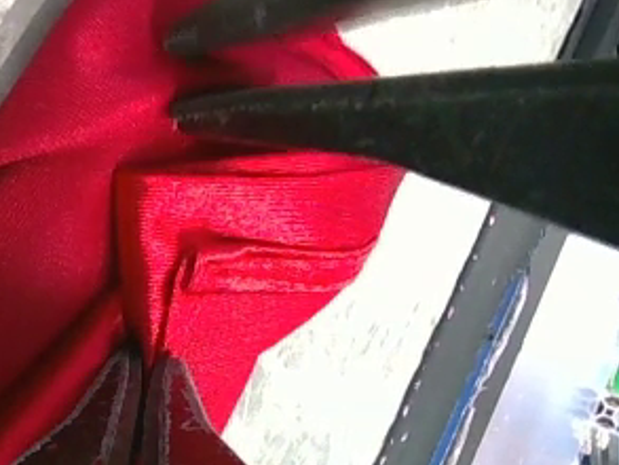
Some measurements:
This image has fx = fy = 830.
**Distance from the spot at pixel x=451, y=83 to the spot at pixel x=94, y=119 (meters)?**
0.056

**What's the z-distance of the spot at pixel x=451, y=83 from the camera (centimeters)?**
8.7

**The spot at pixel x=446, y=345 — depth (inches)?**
13.2

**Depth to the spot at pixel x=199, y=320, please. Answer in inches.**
5.8

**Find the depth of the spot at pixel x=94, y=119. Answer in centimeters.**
11.9

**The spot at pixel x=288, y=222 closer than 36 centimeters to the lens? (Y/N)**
Y.

